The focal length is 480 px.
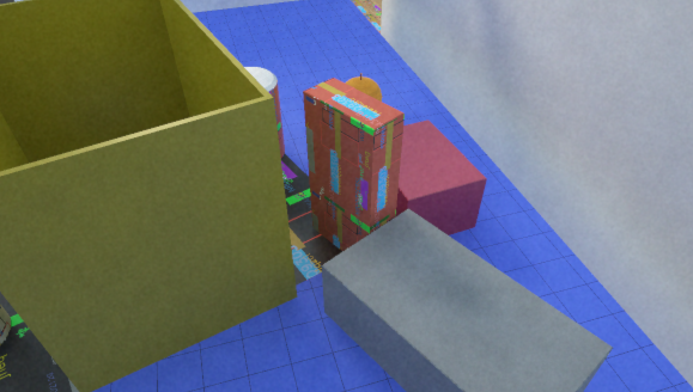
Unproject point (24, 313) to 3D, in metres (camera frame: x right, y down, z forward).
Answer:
(-0.218, 0.080, 0.323)

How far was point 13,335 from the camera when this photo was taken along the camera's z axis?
1.448 ft

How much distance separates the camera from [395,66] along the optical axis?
848 millimetres

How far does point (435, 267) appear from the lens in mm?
412

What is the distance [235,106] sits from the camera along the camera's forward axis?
0.320 meters

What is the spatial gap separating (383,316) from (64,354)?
245mm

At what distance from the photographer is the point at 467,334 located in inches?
14.25

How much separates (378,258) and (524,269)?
176mm

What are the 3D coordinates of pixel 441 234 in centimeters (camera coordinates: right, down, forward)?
(8.6, 3.5, 44.1)

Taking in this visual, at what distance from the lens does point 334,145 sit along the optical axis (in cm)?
43.6

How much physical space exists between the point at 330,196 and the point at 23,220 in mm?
265

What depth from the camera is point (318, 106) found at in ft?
1.398

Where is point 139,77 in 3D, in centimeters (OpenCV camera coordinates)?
(-24.2, -13.9, 56.9)

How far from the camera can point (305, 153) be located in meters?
0.655

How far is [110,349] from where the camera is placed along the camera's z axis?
0.383 m
